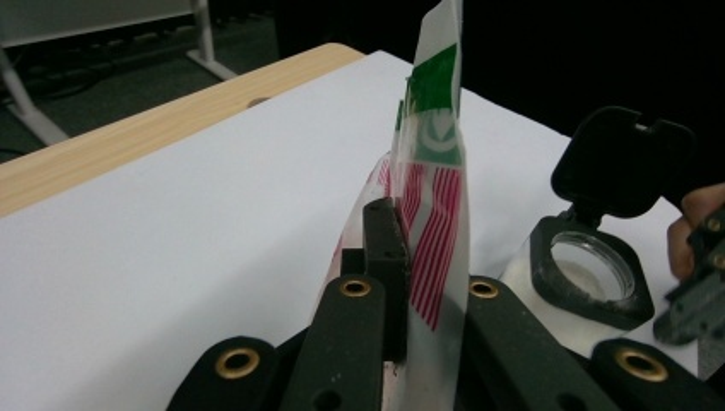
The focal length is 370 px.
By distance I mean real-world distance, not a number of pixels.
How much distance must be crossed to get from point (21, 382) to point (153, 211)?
0.146 m

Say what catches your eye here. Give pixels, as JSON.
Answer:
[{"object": "clear jar", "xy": [589, 276]}]

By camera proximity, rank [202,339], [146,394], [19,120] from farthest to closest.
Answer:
[19,120] → [202,339] → [146,394]

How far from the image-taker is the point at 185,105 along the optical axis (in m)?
0.480

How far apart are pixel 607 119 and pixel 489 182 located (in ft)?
0.607

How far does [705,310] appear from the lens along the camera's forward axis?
18.3cm

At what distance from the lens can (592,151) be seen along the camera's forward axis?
0.850 feet

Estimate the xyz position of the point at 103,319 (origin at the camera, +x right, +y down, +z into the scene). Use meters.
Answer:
(-0.180, 0.079, 0.256)

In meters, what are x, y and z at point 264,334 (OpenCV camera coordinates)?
(-0.071, 0.093, 0.266)

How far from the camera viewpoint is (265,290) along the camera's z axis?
0.291 m

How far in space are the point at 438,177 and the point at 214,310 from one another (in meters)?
0.246

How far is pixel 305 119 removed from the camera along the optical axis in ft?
1.499

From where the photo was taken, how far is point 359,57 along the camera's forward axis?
642mm

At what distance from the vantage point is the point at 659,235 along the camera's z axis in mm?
410

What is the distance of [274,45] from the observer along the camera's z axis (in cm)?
214.2

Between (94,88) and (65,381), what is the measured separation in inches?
71.68

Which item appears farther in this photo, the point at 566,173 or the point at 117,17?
the point at 117,17
